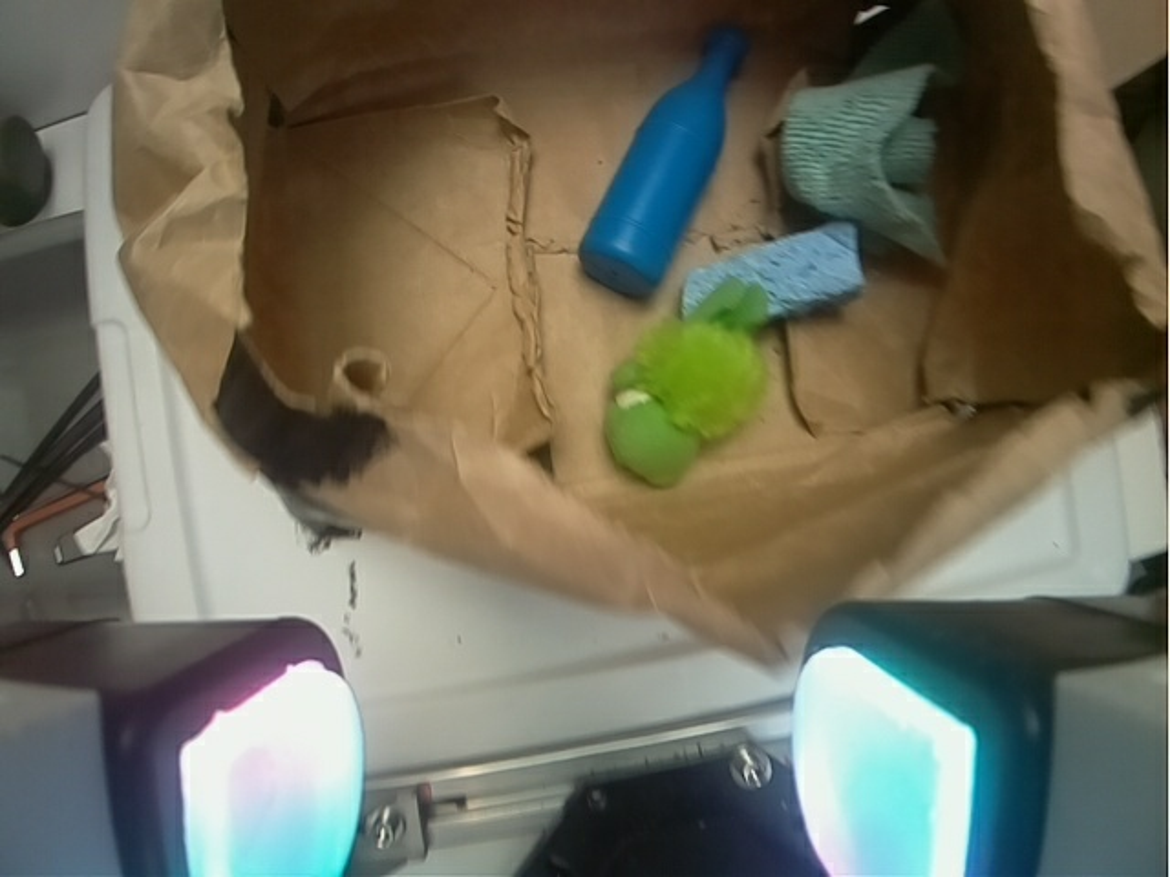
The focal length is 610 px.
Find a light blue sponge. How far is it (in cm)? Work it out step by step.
Position in the image: (807, 273)
Opposite edges: (761, 245), (784, 318)
Size in pixels = √((784 - 761)² + (318 - 245)²) = 77 px
True size ≈ 3.0 cm
Depth = focal length · true size / size in pixels = 610 · 3.0 / 77 = 23.8 cm
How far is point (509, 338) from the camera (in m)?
0.25
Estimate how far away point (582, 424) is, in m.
0.24
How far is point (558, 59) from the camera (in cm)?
25.2
